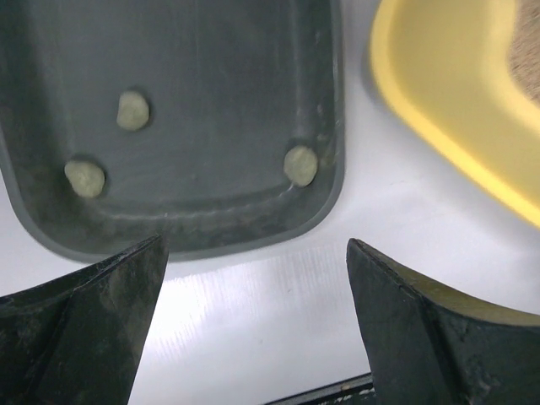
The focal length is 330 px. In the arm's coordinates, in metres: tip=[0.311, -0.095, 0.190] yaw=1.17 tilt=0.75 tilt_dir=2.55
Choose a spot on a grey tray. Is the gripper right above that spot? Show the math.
Grey tray: at (239, 76)
Going straight down, the gripper lands at: (242, 198)
Offset right in the picture: about -0.002 m
Offset up in the picture: about 0.115 m
Picture right, in the arm's axes = (cos(yaw), sin(yaw)) = (cos(1.17), sin(1.17)) = (0.390, 0.921)
Picture up, in the arm's axes = (-sin(yaw), cos(yaw)) = (-0.921, 0.390)
Move = offset right * picture right + offset up * picture up = -0.002 * (0.390, 0.921) + 0.115 * (-0.921, 0.390) = (-0.107, 0.043) m
Target = tip + move = (0.311, -0.095) + (-0.107, 0.043) = (0.204, -0.052) m
Length of the move = sqrt((-0.107)^2 + 0.043^2) = 0.115 m
Lined up (within 0.02 m)? 0.115 >= 0.02, so no
